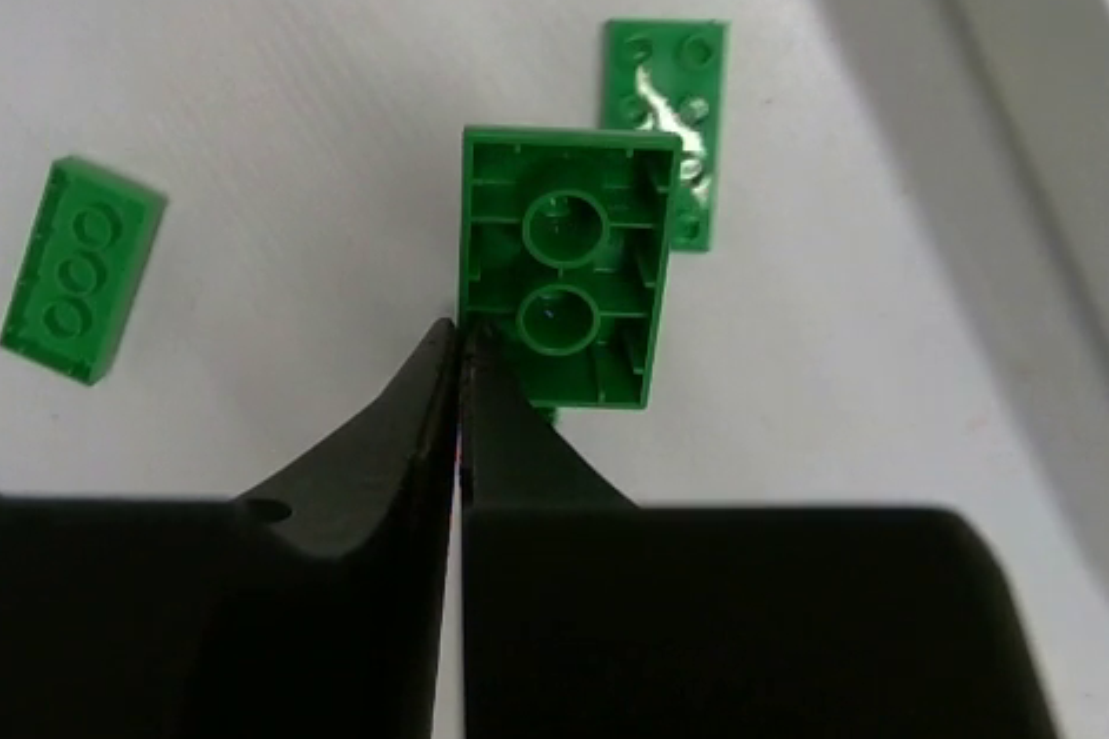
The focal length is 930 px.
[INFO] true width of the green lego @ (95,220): 1.3 in.
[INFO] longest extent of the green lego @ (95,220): 2.5 in.
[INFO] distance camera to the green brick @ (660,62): 9.8 in.
